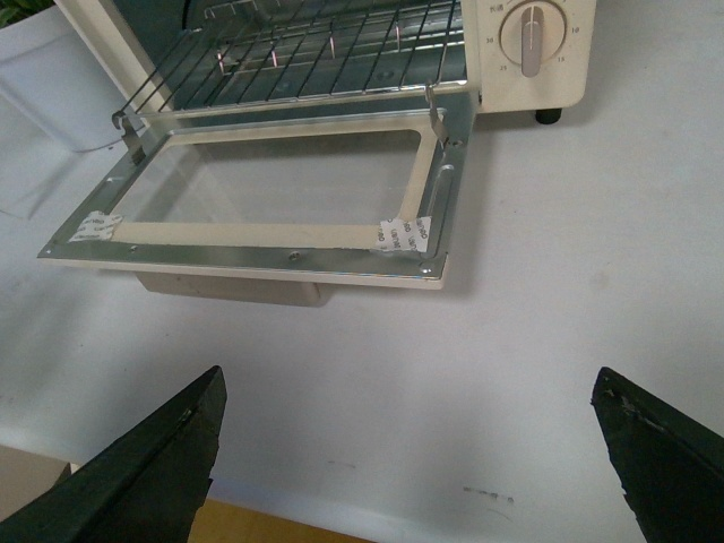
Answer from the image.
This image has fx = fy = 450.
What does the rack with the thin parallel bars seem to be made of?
Metal wire
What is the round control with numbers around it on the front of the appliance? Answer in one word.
Knob
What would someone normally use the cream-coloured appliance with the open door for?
It is normally used for toasting, baking or heating food.
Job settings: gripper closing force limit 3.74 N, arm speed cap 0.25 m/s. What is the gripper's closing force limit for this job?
The gripper's closing force limit is 3.74 N.
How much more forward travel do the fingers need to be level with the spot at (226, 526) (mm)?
46 mm from the fingertips.
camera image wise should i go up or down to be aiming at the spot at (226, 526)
Needs to go down.
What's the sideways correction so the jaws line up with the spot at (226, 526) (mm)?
Close to 72 mm to the left.
